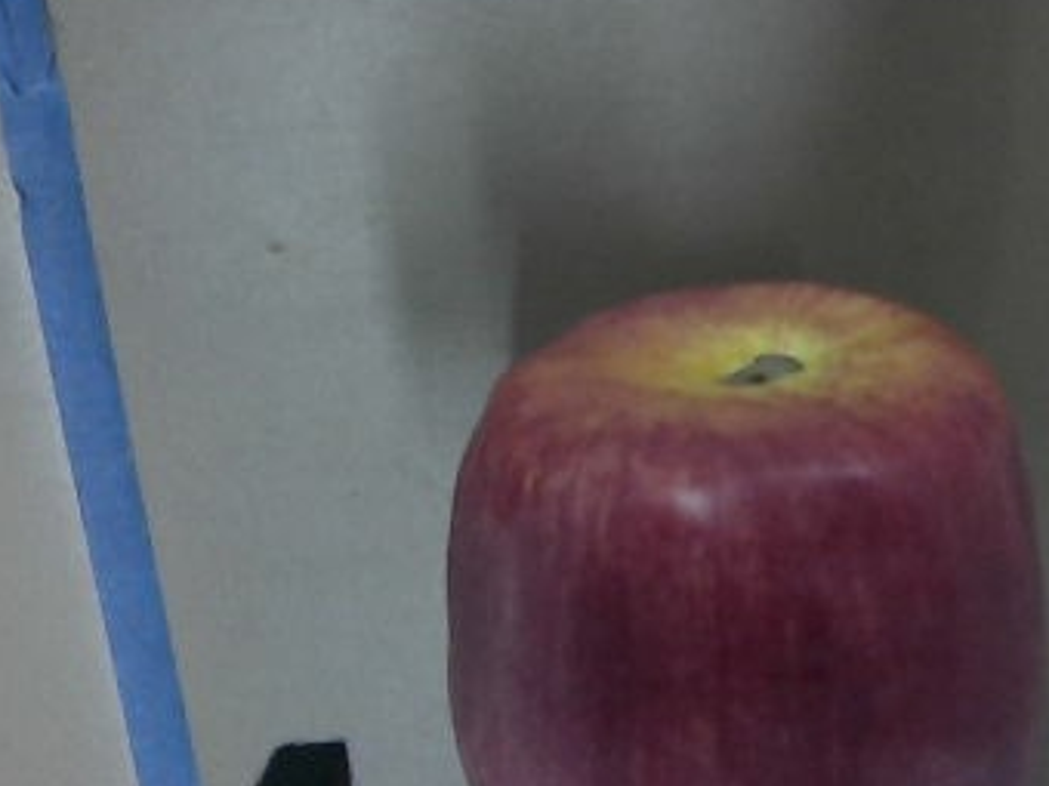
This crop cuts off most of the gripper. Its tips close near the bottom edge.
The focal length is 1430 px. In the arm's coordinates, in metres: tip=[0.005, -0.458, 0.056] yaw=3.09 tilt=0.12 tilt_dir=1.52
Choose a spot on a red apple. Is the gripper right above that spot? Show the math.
Red apple: at (742, 621)
Where the gripper would land: (779, 767)
Offset right in the image: about -0.004 m
Offset up in the image: about 0.024 m
Image right, in the arm's axes = (cos(yaw), sin(yaw)) = (cos(3.09), sin(3.09)) = (-0.999, 0.052)
Image up, in the arm's axes = (-sin(yaw), cos(yaw)) = (-0.052, -0.999)
Move = offset right * image right + offset up * image up = -0.004 * (-0.999, 0.052) + 0.024 * (-0.052, -0.999) = (0.003, -0.024) m
Goal = tip + move = (0.005, -0.458) + (0.003, -0.024) = (0.008, -0.482) m
Length of the move = sqrt(0.003^2 + (-0.024)^2) = 0.024 m
Lined up (within 0.02 m)? 0.024 >= 0.02, so no
